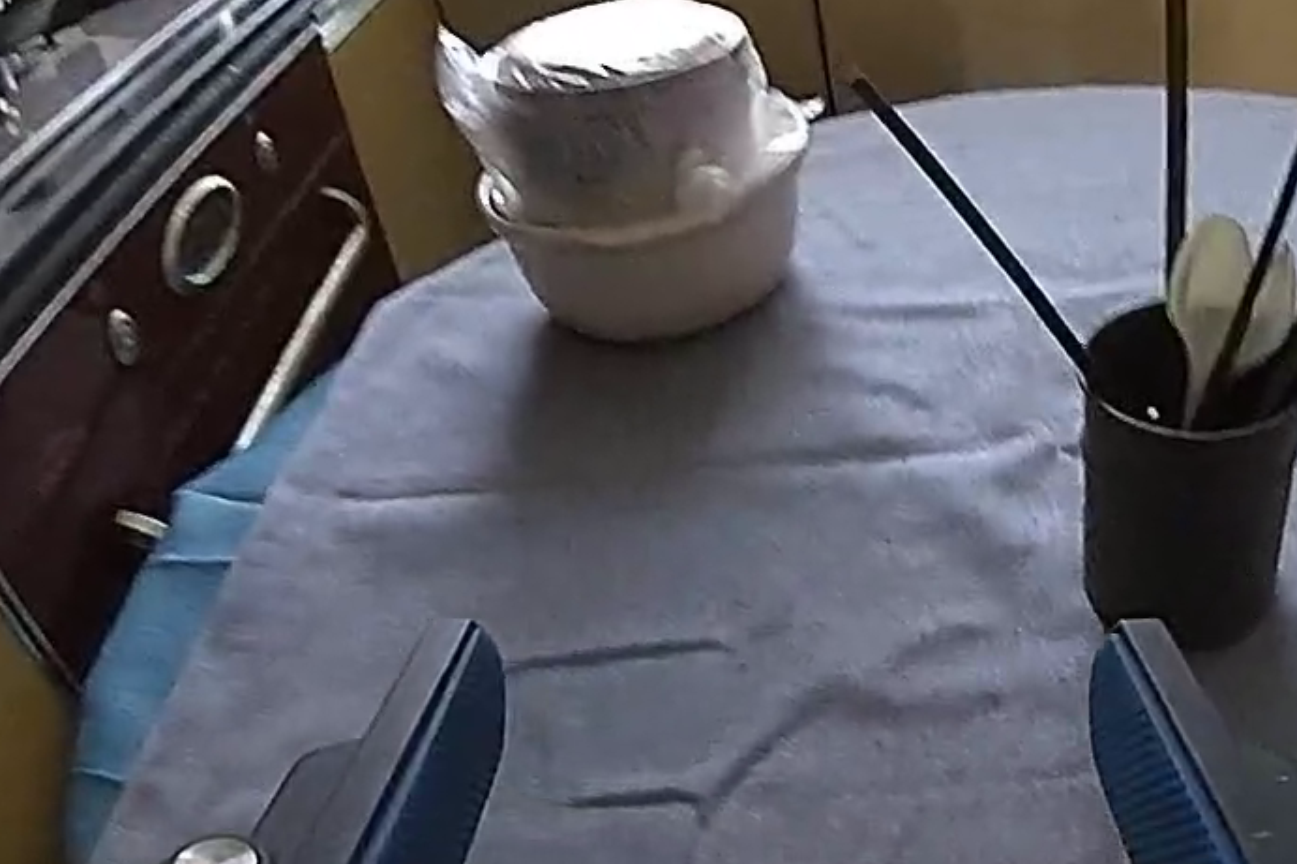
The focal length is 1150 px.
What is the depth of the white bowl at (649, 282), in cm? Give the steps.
Physical size: about 14.7 cm
Edge pixels: (519, 267), (795, 219)
Size in the image = sqrt((795 - 519)^2 + (267 - 219)^2) = 280 px
Depth = focal length * physical size / size in the image = 1150 * 14.7 / 280 = 60.4 cm
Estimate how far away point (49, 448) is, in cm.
47.4
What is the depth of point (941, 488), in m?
0.48
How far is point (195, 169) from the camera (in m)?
0.66
